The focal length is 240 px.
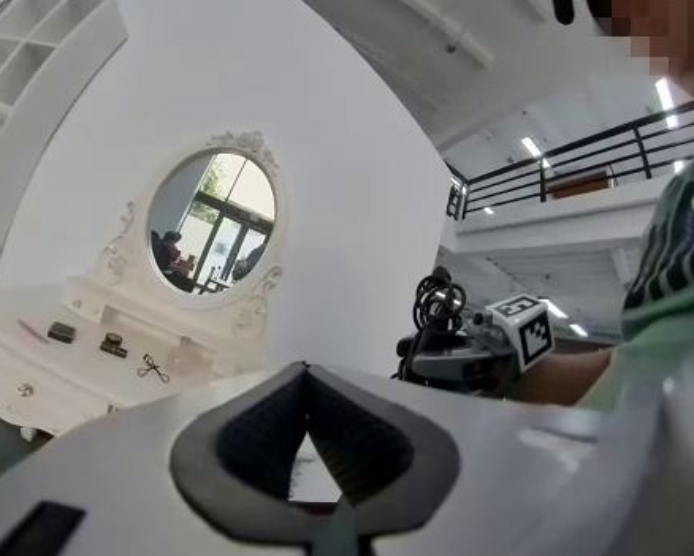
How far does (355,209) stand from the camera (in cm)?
102.4

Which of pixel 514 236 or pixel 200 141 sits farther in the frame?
pixel 514 236

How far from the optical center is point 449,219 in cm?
352.4

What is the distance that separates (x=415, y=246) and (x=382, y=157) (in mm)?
468

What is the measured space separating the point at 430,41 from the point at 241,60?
14.822 ft

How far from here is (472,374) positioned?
264 millimetres

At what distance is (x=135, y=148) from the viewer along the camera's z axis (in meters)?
0.595

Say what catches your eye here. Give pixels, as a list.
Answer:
- oval mirror [213,214]

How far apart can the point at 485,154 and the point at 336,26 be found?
13.087ft

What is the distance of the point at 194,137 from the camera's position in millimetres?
690

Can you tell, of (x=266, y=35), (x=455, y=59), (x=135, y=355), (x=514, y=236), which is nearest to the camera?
(x=135, y=355)

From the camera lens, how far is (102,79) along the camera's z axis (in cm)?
48.0

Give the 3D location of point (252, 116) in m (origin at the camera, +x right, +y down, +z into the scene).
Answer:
(-0.366, -0.662, 0.789)

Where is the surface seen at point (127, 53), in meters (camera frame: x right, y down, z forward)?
(-0.957, -1.023, 0.507)

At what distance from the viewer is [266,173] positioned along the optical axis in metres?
0.827

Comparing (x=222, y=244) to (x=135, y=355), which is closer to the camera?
(x=135, y=355)

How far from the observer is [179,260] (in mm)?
732

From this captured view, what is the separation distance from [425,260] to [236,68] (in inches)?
51.10
